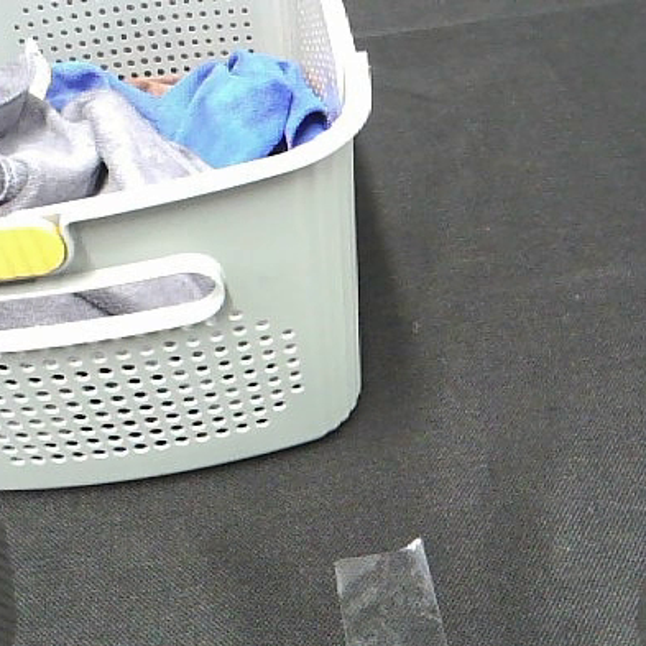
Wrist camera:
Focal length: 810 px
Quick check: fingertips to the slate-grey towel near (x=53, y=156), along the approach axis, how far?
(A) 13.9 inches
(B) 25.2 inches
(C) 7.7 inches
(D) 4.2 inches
A
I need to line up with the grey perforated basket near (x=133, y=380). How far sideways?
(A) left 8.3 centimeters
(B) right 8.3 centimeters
A
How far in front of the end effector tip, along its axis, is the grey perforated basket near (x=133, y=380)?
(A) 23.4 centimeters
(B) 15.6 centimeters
A
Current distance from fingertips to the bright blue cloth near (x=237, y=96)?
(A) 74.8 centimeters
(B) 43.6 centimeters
B
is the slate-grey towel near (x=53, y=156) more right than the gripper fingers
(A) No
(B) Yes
A
